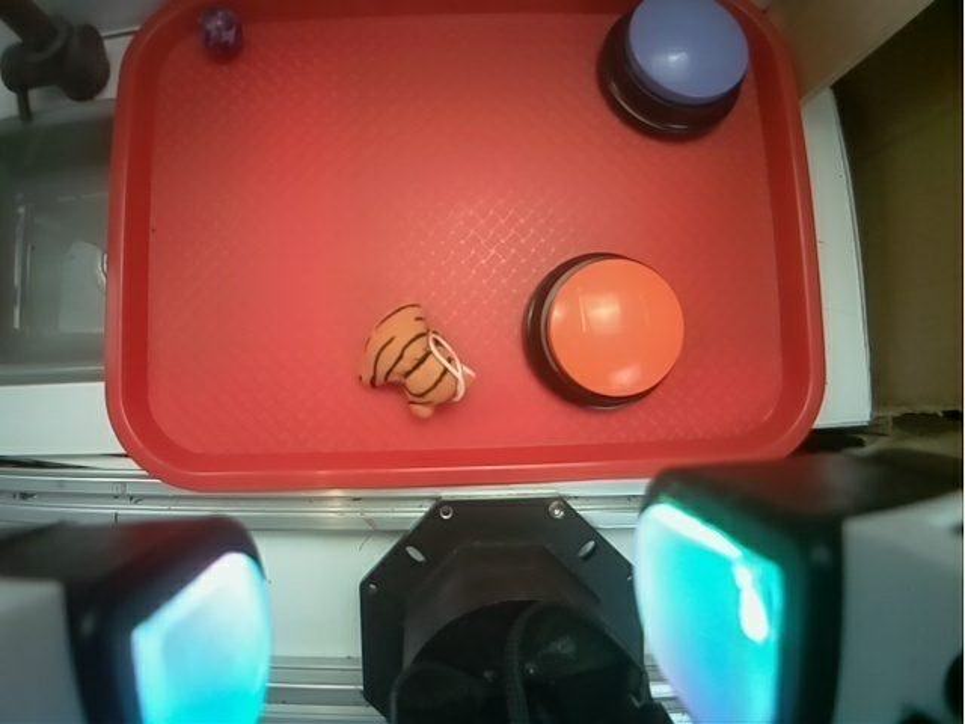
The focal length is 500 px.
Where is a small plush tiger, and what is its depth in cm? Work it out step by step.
Pixel: (413, 361)
Opposite edges: (377, 326), (440, 405)
Apparent size = √((440 − 377)² + (405 − 326)²) = 101 px
Physical size ≈ 5.2 cm
Distance from the camera = focal length × physical size ÷ apparent size = 500 × 5.2 ÷ 101 = 25.7 cm
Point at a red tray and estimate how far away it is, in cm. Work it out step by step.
Pixel: (330, 166)
Opposite edges: (109, 245), (814, 245)
Apparent size = 814 − 109 = 705 px
Physical size ≈ 41.0 cm
Distance from the camera = focal length × physical size ÷ apparent size = 500 × 41.0 ÷ 705 = 29.1 cm
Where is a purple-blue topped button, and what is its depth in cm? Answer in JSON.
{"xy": [682, 58], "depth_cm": 26.8}
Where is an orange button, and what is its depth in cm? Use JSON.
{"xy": [609, 326], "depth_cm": 25.6}
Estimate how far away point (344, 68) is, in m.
0.289
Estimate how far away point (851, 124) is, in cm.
29.6
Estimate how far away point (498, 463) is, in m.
0.276
